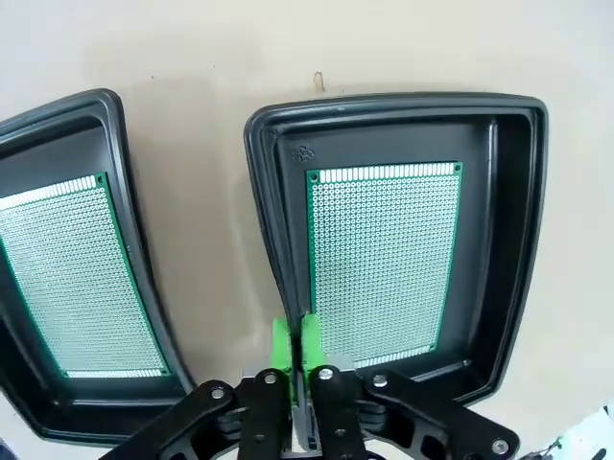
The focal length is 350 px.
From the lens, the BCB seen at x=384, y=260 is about 7 inches away.
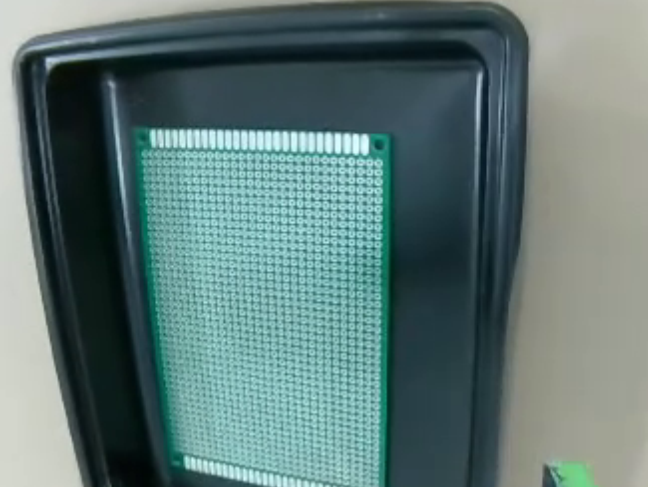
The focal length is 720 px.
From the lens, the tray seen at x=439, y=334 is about 8 inches away.
